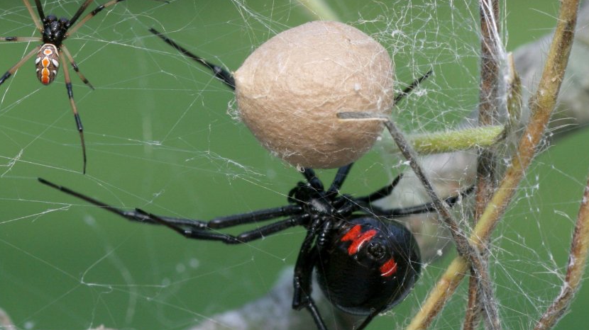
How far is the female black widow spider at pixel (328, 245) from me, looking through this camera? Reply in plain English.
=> The female black widow spider at pixel (328, 245) sits 8.6 cm from the camera.
